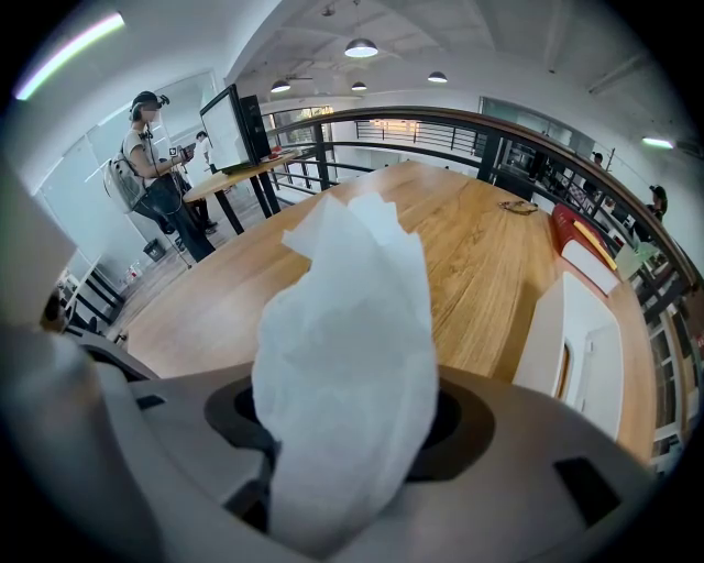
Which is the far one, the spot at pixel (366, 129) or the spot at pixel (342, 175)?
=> The spot at pixel (366, 129)
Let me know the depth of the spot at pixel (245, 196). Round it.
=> About 2.7 m
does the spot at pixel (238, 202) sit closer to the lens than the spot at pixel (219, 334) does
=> No
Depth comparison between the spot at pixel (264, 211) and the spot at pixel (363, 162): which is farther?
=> The spot at pixel (363, 162)
